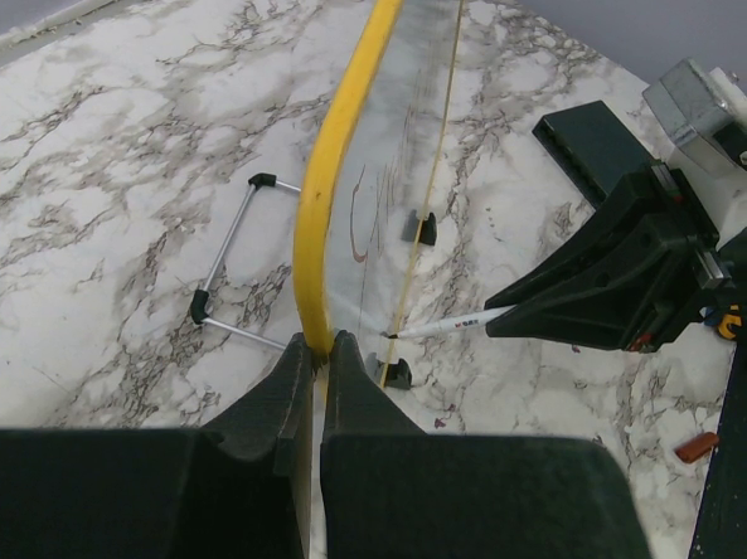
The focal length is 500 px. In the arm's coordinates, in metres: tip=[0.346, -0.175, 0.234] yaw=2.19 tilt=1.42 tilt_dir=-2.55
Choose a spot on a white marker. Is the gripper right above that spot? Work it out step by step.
White marker: pixel (476, 320)
Where the gripper would land: (277, 474)
Error right in the picture ≈ 0.117 m
Error up in the picture ≈ 0.085 m
Picture right, in the arm's axes = (cos(yaw), sin(yaw)) = (cos(2.19), sin(2.19)) = (-0.580, 0.814)
Picture up, in the arm's axes = (-sin(yaw), cos(yaw)) = (-0.814, -0.580)
Move = error right * picture right + error up * picture up = 0.117 * (-0.580, 0.814) + 0.085 * (-0.814, -0.580) = (-0.137, 0.046) m
Goal = tip + move = (0.346, -0.175) + (-0.137, 0.046) = (0.209, -0.129) m
Distance to move = sqrt((-0.137)^2 + 0.046^2) = 0.145 m
Lined up (within 0.02 m)? 0.145 >= 0.02, so no
